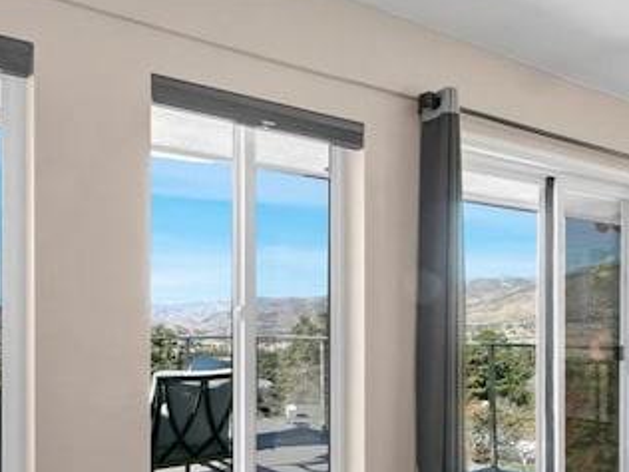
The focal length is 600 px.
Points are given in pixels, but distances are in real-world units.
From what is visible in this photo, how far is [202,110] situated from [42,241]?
2.48ft

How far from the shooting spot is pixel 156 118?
2.34 m

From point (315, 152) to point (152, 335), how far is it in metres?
1.11

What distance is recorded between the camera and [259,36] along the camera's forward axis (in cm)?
242

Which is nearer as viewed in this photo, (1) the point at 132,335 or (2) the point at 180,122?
(1) the point at 132,335

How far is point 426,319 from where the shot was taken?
2738mm

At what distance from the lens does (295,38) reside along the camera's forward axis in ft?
8.32

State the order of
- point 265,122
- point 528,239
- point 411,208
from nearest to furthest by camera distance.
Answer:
point 265,122
point 411,208
point 528,239

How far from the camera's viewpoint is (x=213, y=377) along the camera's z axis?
8.69 ft

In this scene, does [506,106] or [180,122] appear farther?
[506,106]

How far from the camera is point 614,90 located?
402cm

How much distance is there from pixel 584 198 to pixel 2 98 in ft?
11.5

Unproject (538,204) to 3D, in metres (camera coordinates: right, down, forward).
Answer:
(1.32, -0.17, 3.84)

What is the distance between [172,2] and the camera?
2188mm

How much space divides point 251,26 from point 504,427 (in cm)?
293

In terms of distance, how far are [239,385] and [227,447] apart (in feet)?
1.23

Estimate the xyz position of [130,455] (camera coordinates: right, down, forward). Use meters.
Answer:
(-0.63, 0.75, 1.93)

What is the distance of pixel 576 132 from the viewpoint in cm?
379

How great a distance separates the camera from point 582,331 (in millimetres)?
4012

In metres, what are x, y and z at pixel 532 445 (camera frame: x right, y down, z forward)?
(1.32, 1.30, 3.73)

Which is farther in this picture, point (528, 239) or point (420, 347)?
point (528, 239)

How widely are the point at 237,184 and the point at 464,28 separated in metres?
1.37

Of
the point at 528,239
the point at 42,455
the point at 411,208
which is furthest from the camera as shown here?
the point at 528,239
